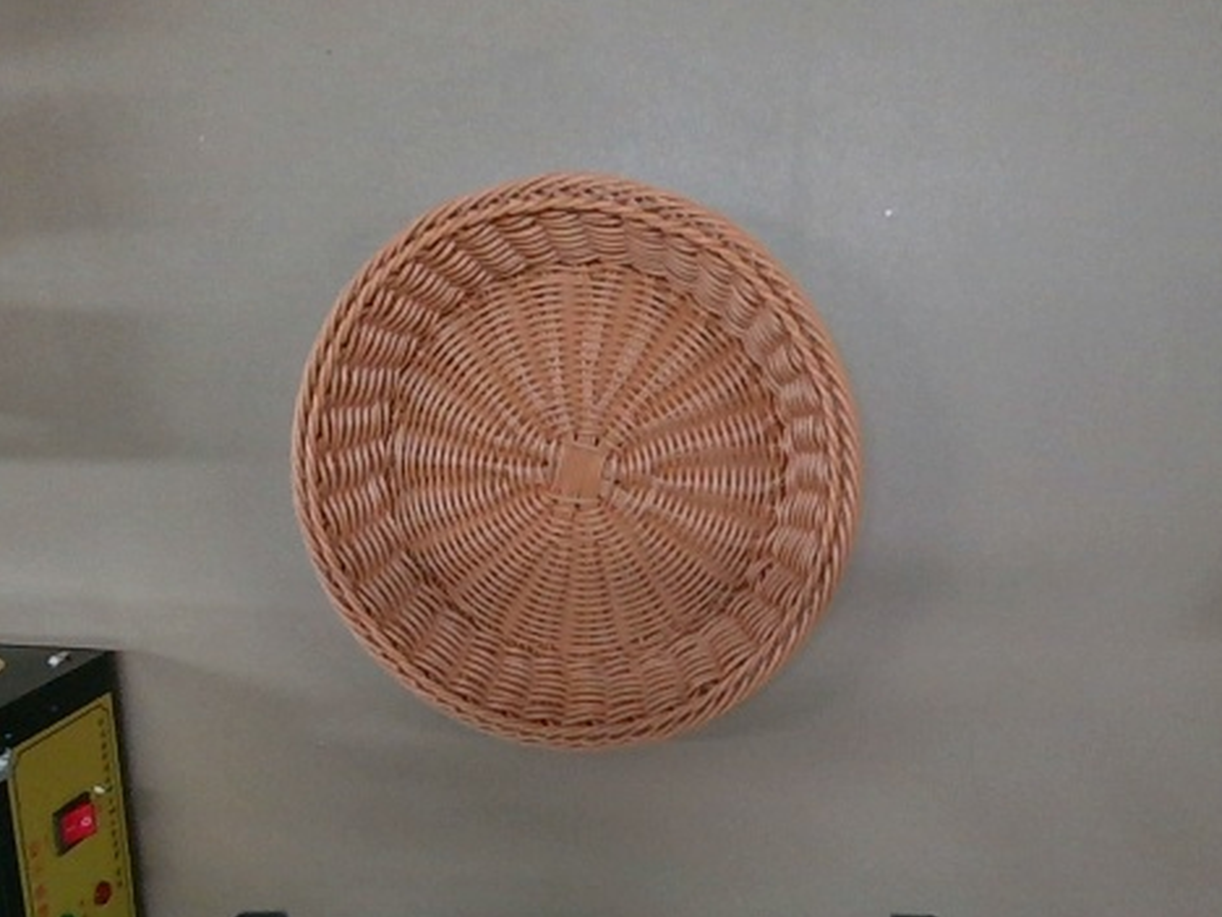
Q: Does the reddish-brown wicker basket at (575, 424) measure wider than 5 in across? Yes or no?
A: yes
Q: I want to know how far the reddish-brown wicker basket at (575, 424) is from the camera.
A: 55.8 cm
